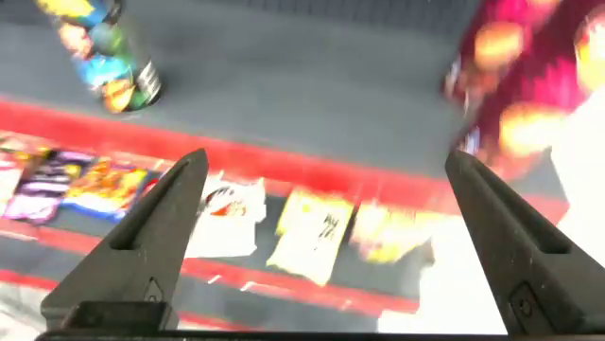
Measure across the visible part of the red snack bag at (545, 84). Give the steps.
Physical size ≈ 5.0 cm
Edges: (517, 62), (575, 108)
Apparent size = √((575 - 517)² + (108 - 62)²) = 74 px
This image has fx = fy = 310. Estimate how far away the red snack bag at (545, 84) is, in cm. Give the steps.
Depth = focal length × physical size / apparent size = 310 × 5.0 / 74 = 20.9 cm
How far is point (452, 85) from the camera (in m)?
0.374
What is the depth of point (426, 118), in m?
0.369
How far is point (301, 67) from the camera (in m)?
0.419
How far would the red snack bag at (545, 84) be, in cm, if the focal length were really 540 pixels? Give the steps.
Depth = focal length × physical size / apparent size = 540 × 5.0 / 74 = 36.5 cm
